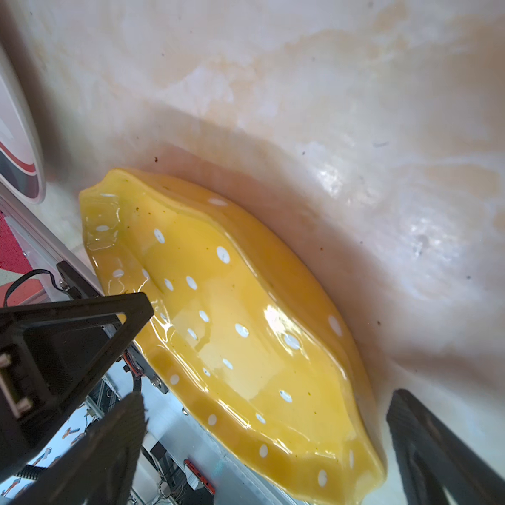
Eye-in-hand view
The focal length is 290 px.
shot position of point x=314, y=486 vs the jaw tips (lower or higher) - Lower.
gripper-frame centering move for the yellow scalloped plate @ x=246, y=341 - Left: 1 centimetre, down: 2 centimetres.
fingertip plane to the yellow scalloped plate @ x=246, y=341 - 5 centimetres.
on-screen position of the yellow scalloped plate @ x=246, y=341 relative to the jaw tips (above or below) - Above.
